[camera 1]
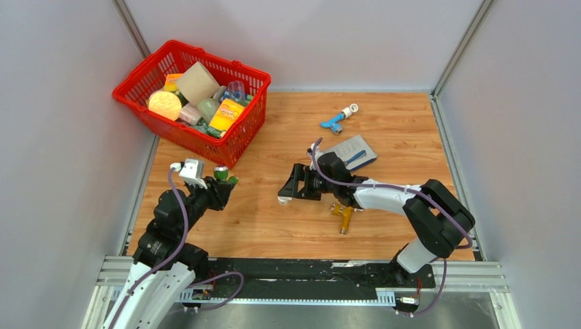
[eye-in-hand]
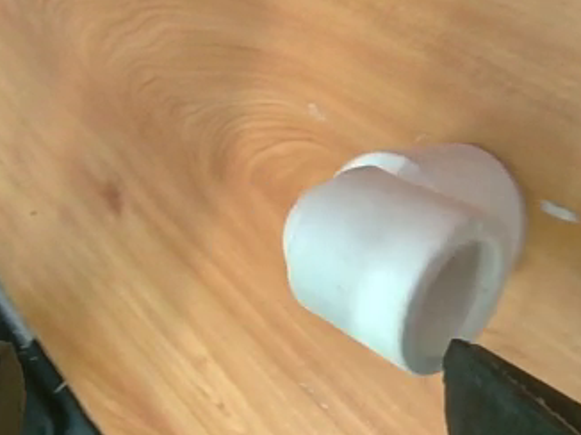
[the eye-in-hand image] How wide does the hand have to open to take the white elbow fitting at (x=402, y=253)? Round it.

4 centimetres

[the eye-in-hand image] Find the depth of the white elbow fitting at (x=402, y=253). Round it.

14 centimetres

